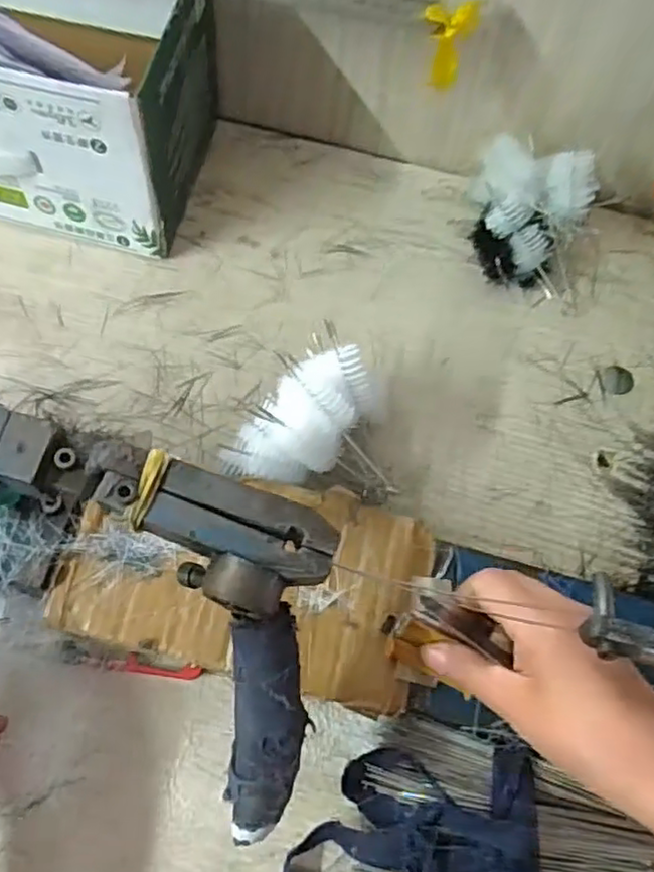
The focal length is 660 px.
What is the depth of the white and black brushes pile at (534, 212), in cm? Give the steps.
Endpoints: (509, 134), (509, 286)
Physical size ≈ 10.8 cm
Size in pixels = 286 - 134 = 152 px
Distance = focal length · physical size / size in pixels = 660 · 10.8 / 152 = 46.9 cm
